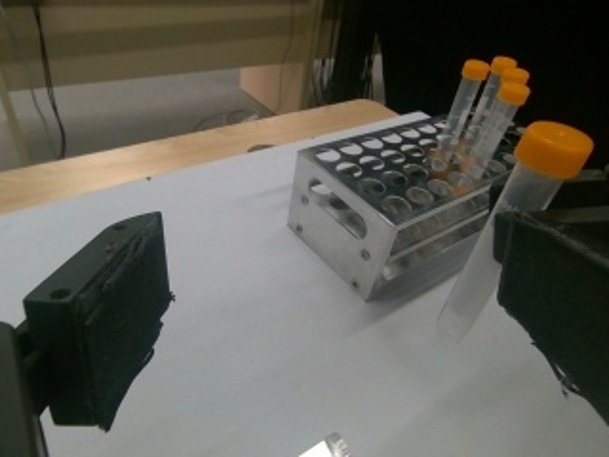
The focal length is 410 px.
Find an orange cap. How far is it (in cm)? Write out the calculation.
Position in the image: (552, 149)
Edge pixels: (541, 174), (565, 126)
Span in the image = √((565 - 541)² + (174 - 126)²) = 54 px
True span ≈ 1.9 cm
Depth = focal length · true span / span in the image = 410 · 1.9 / 54 = 14.4 cm
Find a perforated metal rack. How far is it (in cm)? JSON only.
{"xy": [391, 197], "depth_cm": 28.0}
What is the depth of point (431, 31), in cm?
127.0
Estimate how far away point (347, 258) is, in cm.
30.5
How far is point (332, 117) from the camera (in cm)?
59.2
